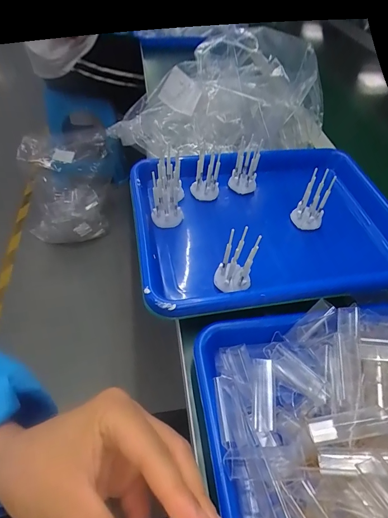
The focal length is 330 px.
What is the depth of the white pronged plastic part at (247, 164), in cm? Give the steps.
Edge pixels: (253, 135), (235, 193)
True size ~ 8.3 cm
Size in the image = sqrt((253 - 235)**2 + (193 - 135)**2) = 61 px
Distance from the camera = focal length * true size / size in the image = 330 * 8.3 / 61 = 44.9 cm
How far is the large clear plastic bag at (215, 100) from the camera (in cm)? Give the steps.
Edge pixels: (108, 129), (323, 115)
True size ~ 33.6 cm
Size in the image = sqrt((323 - 108)**2 + (129 - 115)**2) = 215 px
Distance from the camera = focal length * true size / size in the image = 330 * 33.6 / 215 = 51.6 cm
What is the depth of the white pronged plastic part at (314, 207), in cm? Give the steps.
Edge pixels: (329, 169), (297, 228)
True size ~ 8.4 cm
Size in the image = sqrt((329 - 297)**2 + (228 - 169)**2) = 67 px
Distance from the camera = focal length * true size / size in the image = 330 * 8.4 / 67 = 41.4 cm
